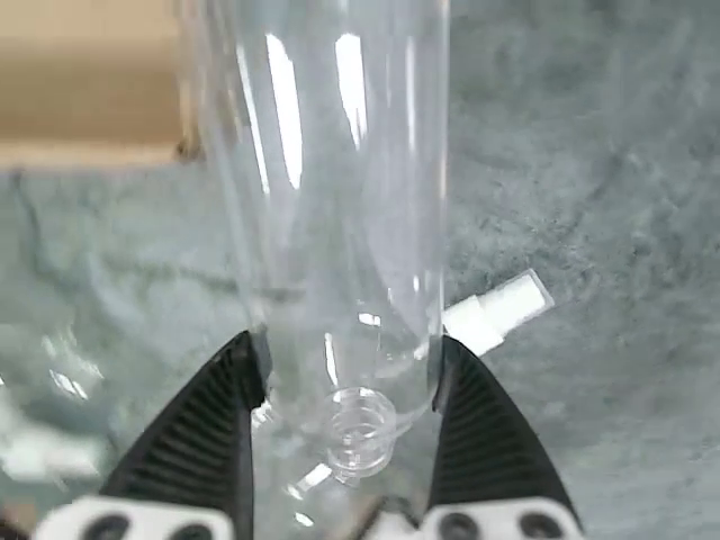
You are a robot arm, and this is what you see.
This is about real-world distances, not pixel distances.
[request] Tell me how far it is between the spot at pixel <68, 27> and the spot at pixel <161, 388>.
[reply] The distance separating the spot at pixel <68, 27> and the spot at pixel <161, 388> is roughly 155 millimeters.
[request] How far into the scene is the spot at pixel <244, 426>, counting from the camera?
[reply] In camera coordinates, the spot at pixel <244, 426> has a depth of 103 millimeters.
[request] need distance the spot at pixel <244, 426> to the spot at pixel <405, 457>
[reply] The vector from the spot at pixel <244, 426> to the spot at pixel <405, 457> has a length of 162 millimeters.
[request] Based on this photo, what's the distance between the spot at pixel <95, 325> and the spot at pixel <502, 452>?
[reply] The estimated distance from the spot at pixel <502, 452> to the spot at pixel <95, 325> is 202 millimeters.
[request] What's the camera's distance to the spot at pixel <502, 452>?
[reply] Relative to the camera, the spot at pixel <502, 452> sits at a depth of 93 millimeters.
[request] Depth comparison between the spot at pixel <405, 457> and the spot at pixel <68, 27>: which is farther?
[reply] Comparing the spot at pixel <68, 27> and the spot at pixel <405, 457>, the more distant object is the spot at pixel <405, 457>.
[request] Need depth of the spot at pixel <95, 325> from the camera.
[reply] The range from the camera to the spot at pixel <95, 325> is 230 millimeters.
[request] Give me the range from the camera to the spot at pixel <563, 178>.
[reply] Along the camera's viewing axis, the spot at pixel <563, 178> is 199 millimeters out.
